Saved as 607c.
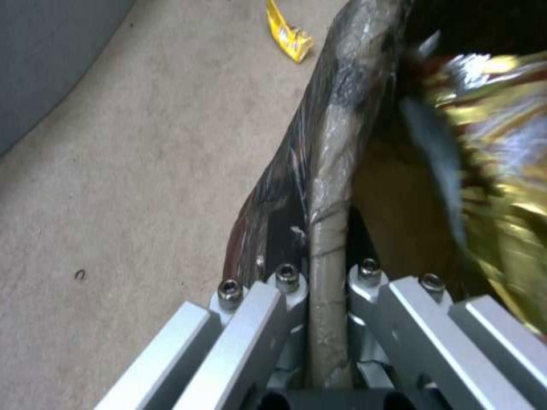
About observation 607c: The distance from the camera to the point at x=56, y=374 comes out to 0.37m.
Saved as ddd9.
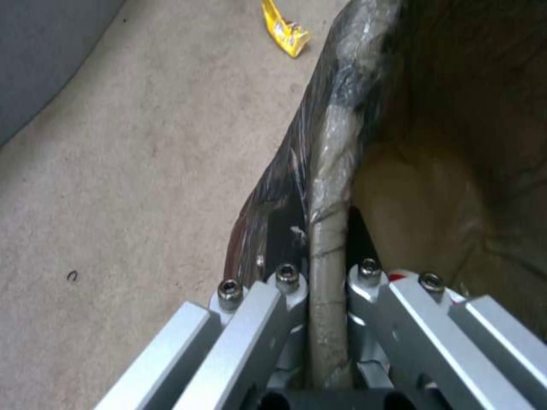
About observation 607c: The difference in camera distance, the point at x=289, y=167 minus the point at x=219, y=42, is -0.61m.
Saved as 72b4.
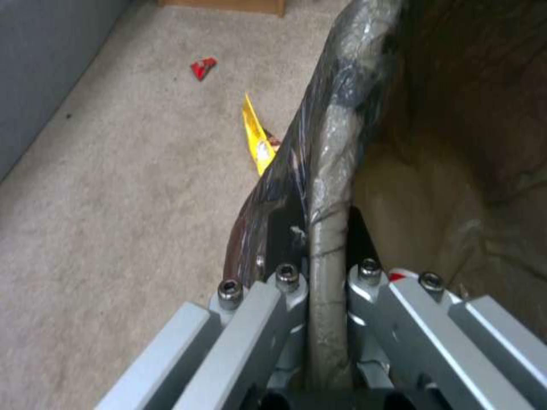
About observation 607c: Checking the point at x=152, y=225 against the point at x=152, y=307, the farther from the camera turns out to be the point at x=152, y=225.
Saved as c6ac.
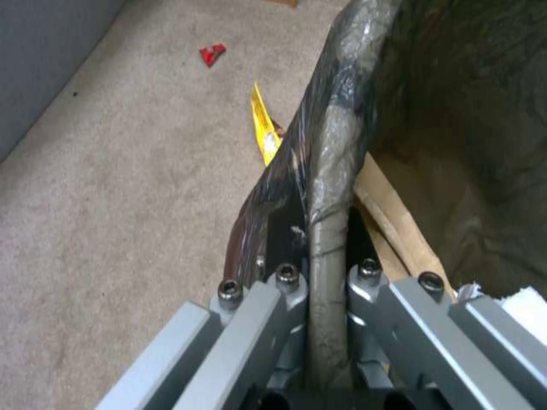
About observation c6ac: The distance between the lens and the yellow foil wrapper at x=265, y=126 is 0.54m.
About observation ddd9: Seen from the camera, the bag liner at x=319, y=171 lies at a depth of 0.10m.
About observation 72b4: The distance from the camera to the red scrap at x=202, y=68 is 0.70m.
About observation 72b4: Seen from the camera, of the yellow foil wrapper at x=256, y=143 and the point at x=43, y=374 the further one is the yellow foil wrapper at x=256, y=143.
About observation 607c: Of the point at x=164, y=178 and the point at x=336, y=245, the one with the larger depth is the point at x=164, y=178.
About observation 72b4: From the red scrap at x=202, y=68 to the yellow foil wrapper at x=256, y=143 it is 0.27m.
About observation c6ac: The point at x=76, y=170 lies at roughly 0.51m from the camera.
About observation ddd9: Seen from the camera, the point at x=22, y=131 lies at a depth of 0.57m.
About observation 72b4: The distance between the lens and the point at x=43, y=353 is 0.37m.
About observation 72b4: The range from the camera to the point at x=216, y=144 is 0.58m.
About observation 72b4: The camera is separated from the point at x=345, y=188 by 0.09m.
